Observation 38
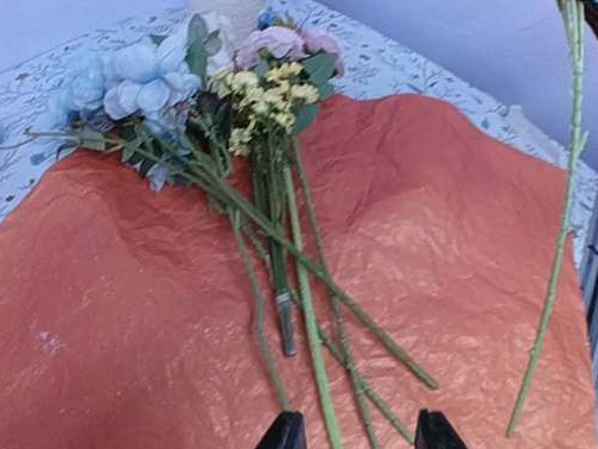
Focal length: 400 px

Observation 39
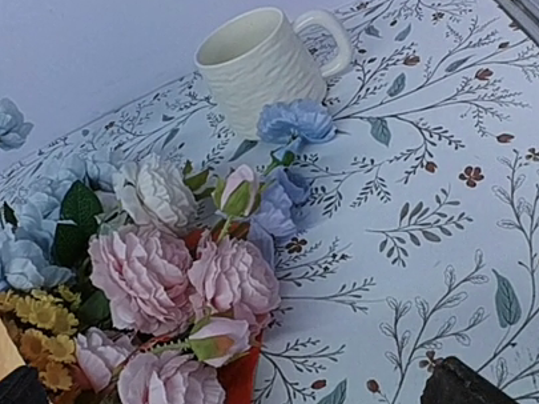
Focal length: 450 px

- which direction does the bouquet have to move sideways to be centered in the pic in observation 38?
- Right
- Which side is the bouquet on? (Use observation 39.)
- Left
